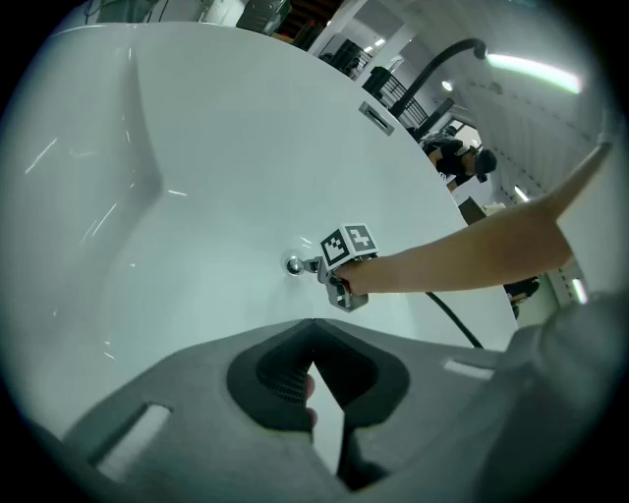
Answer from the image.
The distance from the camera to point [269, 220] comes out to 44 centimetres.
Out of point [267, 208] and point [225, 127], the one further from the camera is point [267, 208].
A string stretched from point [227, 160] to point [321, 138] would measure 24 centimetres.
